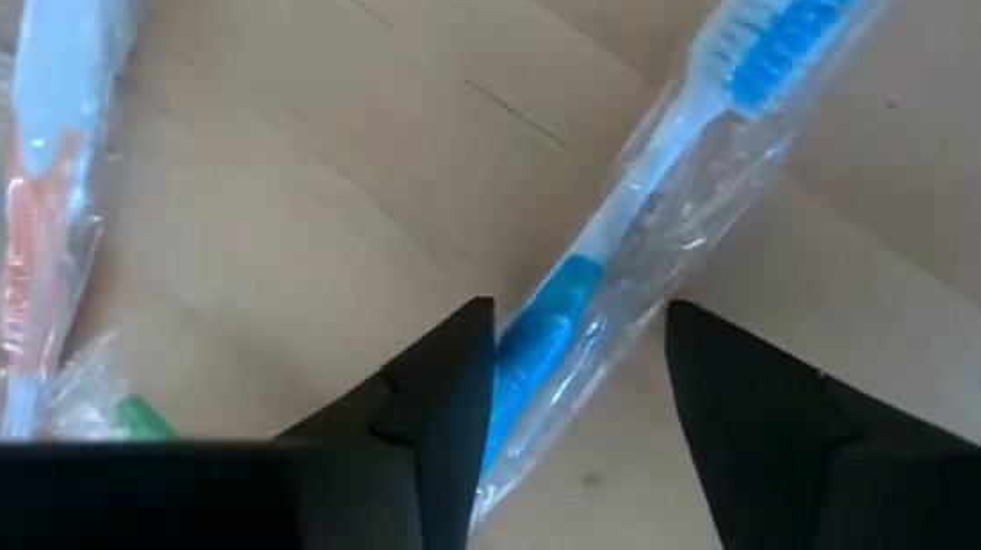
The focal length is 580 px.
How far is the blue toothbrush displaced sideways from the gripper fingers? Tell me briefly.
Just about 1.5 cm to the right.
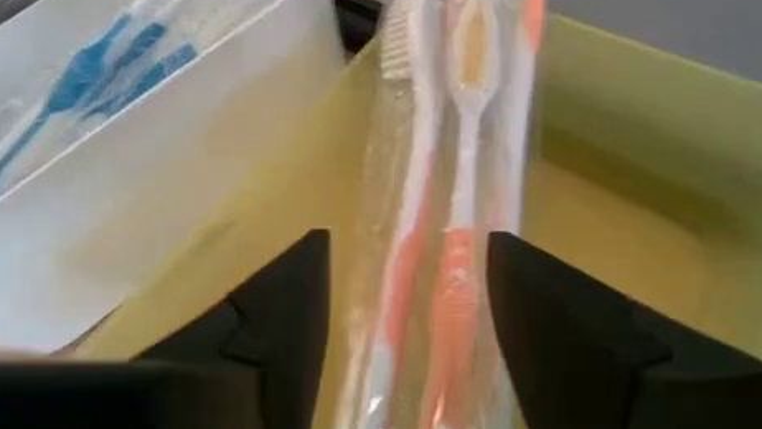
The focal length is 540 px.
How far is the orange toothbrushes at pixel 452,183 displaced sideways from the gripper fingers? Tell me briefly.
Just about 1.4 cm to the right.
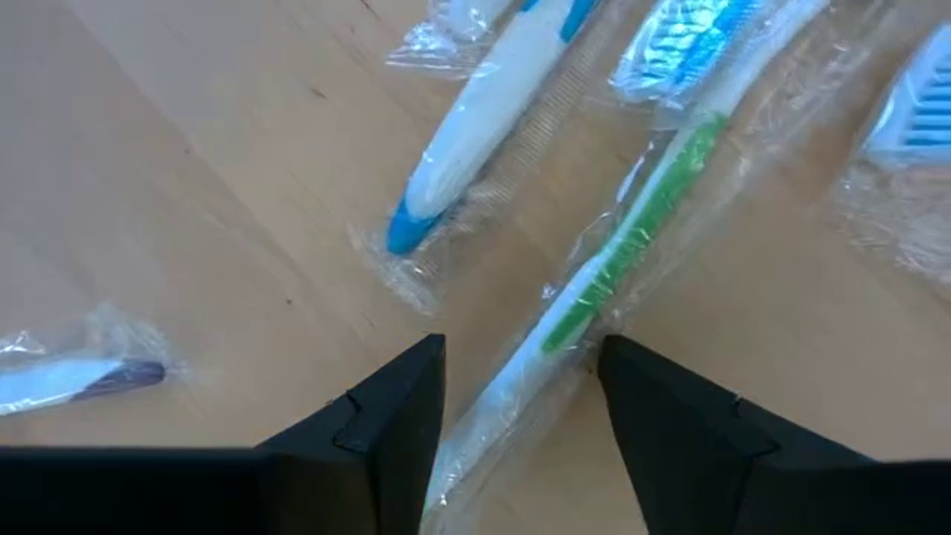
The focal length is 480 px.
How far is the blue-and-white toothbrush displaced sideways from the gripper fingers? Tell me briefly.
Just about 1.1 cm to the left.
